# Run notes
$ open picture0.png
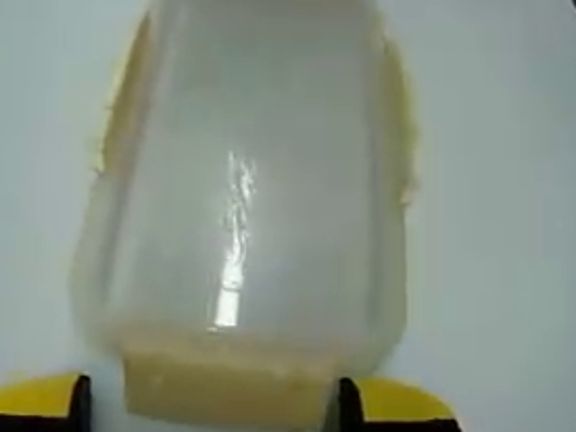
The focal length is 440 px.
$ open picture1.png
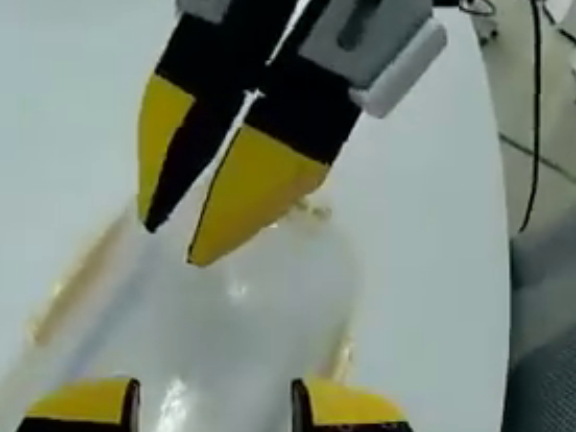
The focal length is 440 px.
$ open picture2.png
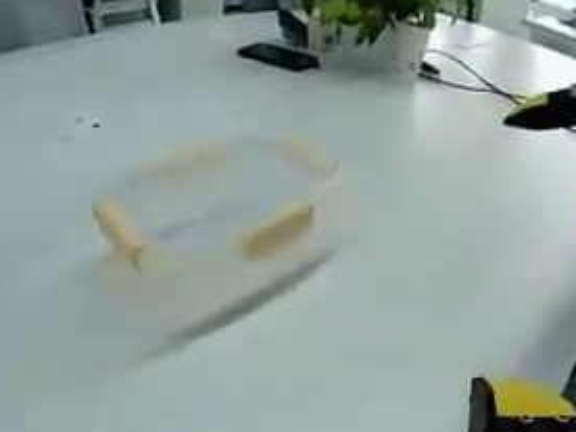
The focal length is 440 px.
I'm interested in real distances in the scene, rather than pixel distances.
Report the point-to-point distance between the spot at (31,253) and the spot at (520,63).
Roughly 1.342 m

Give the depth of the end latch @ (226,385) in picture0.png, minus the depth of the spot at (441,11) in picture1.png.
-0.517 m

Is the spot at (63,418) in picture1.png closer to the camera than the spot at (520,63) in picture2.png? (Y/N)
Y

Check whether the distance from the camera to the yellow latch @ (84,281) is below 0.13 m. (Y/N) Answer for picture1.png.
N

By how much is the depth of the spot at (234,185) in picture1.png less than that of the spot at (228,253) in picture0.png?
0.028 m

